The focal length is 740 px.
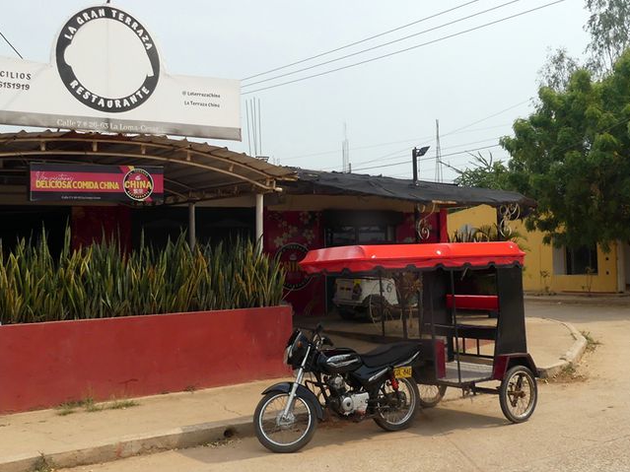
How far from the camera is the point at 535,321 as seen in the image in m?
17.7

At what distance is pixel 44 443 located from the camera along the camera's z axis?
7095 mm

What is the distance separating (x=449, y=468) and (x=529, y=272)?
27.1 m

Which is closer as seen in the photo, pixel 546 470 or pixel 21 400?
pixel 546 470

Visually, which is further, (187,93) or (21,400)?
(187,93)

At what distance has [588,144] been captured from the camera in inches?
943

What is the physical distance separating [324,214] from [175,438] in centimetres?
1080

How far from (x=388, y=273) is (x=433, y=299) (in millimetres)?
986

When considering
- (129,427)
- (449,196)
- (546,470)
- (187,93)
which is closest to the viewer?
(546,470)

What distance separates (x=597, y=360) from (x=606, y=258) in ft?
56.8

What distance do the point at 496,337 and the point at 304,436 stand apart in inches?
102

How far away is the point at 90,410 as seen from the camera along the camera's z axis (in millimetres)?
8533

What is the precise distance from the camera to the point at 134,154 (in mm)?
9531

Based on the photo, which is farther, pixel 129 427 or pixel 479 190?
pixel 479 190

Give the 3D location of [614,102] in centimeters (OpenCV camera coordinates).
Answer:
(961, -427, 2354)

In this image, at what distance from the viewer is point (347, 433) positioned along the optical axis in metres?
7.76

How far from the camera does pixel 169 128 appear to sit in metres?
11.8

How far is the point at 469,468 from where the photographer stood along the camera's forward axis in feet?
20.3

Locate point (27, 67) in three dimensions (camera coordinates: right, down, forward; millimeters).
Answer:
(-4163, -2438, 10563)

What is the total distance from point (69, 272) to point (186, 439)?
2.83 metres

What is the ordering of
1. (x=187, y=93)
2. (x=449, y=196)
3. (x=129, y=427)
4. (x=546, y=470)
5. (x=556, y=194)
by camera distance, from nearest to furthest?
1. (x=546, y=470)
2. (x=129, y=427)
3. (x=187, y=93)
4. (x=449, y=196)
5. (x=556, y=194)

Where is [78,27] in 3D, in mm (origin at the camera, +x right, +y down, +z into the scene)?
(-3595, -3175, 11089)

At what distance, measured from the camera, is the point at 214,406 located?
870 cm
